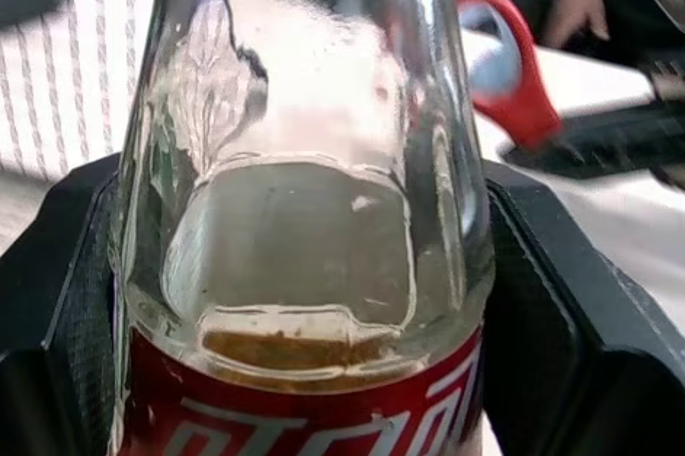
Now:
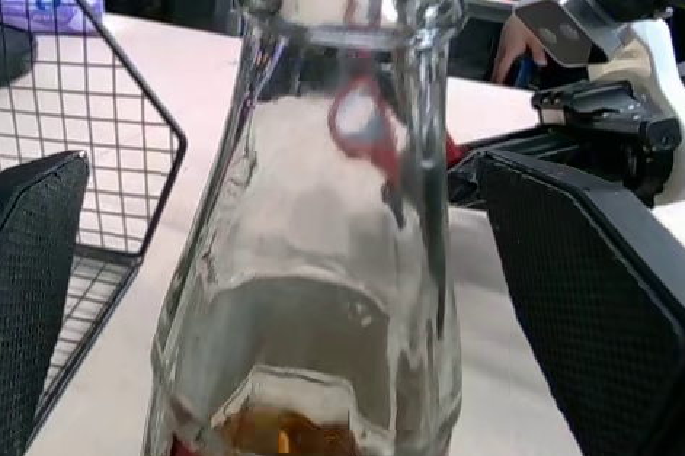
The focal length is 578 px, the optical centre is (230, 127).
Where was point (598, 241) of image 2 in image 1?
on the gripper
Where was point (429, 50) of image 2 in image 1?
moved
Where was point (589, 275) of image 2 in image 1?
on the gripper
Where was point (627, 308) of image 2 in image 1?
on the gripper
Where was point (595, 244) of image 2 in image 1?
on the gripper
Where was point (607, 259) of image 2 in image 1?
on the gripper
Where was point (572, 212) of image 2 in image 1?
on the gripper
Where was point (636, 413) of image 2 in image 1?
on the gripper
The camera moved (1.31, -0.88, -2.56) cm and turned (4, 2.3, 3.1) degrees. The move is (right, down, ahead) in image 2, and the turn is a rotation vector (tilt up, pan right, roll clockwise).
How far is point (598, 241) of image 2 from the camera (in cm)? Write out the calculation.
In image 1: it moves with the camera, so can't triangulate
Depth by eye ≈ 7.0 cm
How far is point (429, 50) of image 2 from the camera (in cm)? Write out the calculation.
In image 1: it moved, so can't triangulate
Depth by eye ≈ 7.7 cm
